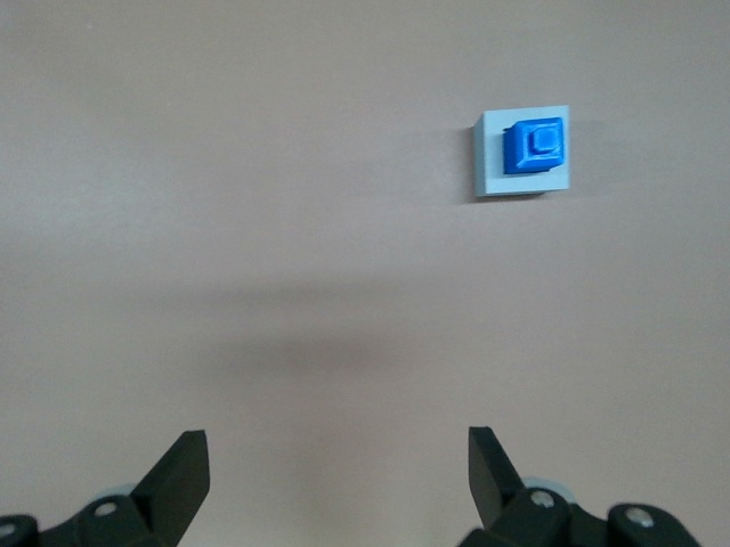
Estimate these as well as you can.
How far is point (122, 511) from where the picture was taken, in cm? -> 10.0 cm.
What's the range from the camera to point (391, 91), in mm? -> 563 mm.
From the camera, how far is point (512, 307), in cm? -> 58.2 cm.
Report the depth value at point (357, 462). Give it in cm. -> 62.5 cm.
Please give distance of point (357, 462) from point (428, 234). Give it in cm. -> 33.8 cm.
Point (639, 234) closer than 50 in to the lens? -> Yes.
